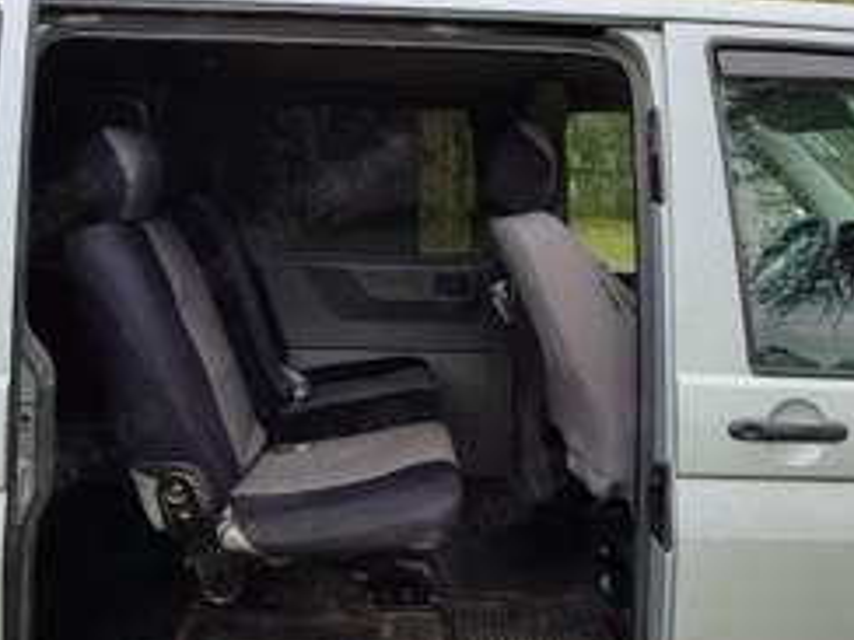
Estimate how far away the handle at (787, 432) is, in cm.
177.1
